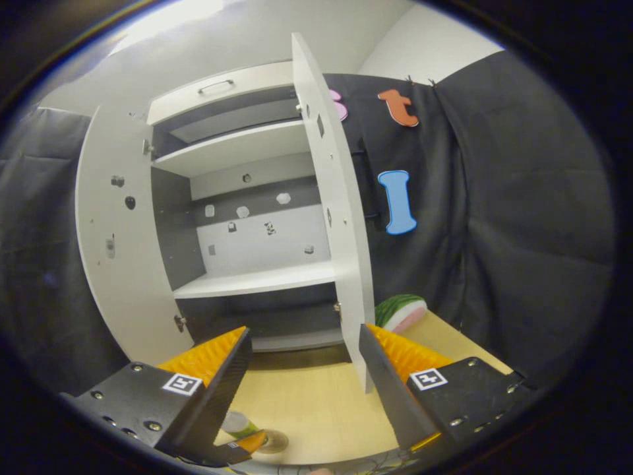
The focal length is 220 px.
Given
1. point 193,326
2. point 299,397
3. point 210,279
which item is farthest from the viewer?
point 210,279

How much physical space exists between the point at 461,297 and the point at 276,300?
0.954 m

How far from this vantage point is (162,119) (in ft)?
1.356

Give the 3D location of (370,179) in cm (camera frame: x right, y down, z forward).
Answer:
(21.9, -26.7, 80.6)

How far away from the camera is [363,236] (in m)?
0.227

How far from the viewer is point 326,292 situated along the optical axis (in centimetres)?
79.2

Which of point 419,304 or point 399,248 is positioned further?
point 399,248

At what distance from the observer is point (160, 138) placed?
46.3 centimetres

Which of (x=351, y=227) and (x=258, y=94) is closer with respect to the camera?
(x=351, y=227)

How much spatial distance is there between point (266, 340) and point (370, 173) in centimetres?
79.6

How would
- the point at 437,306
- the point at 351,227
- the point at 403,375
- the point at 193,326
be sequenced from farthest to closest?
the point at 437,306, the point at 193,326, the point at 351,227, the point at 403,375

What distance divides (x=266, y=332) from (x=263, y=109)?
84.9 centimetres

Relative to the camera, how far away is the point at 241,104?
0.495 meters

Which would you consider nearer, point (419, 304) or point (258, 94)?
point (258, 94)

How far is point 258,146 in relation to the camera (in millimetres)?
552

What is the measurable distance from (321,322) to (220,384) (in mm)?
646

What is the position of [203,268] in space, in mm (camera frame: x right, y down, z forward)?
(-413, 127, 688)

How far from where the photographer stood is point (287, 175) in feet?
2.233

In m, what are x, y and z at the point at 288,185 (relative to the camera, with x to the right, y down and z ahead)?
(-0.092, -0.197, 0.685)

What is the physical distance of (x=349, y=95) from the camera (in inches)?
29.72

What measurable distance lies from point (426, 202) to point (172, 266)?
99.9 cm

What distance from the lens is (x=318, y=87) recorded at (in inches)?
8.39

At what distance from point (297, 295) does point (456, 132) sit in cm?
116.6
